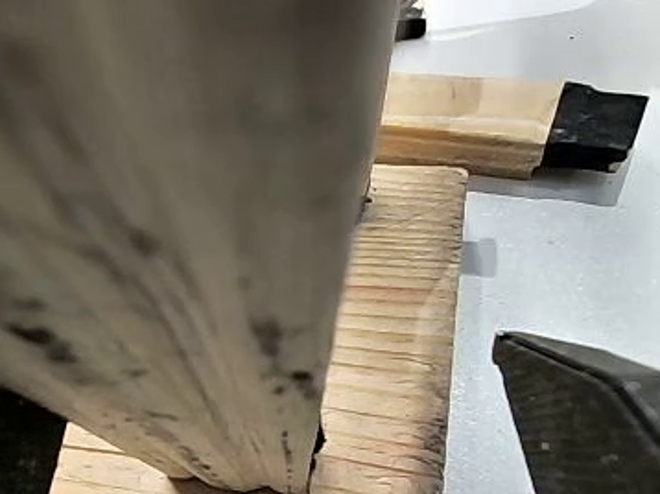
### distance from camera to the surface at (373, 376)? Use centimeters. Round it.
The camera is 14 cm from the surface at (373, 376).

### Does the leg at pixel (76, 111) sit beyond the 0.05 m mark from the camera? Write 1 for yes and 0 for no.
0

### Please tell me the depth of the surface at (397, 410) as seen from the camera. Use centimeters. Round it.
Approximately 13 cm.

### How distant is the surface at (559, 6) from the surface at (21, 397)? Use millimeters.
About 327 mm, straight-line.

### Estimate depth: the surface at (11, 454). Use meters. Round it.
It's roughly 0.07 m from the lens.

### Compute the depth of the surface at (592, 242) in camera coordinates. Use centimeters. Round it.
The surface at (592, 242) sits about 20 cm away.

